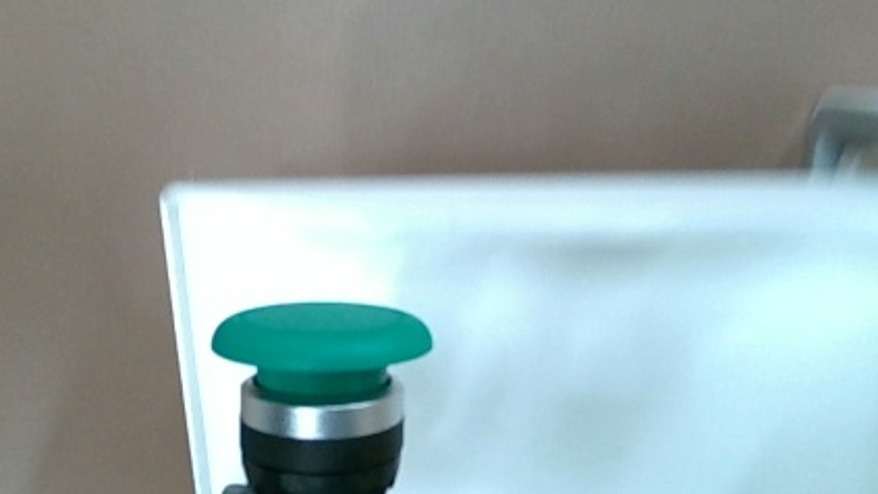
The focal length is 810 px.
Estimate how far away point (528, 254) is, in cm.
28.2
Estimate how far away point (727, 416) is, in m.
0.29
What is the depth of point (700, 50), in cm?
27.5
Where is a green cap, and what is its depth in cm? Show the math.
Location: (316, 351)
Edges: (218, 353), (422, 353)
Size in the image = 422 - 218 = 204 px
True size ~ 3.4 cm
Distance = focal length * true size / size in the image = 810 * 3.4 / 204 = 13.5 cm
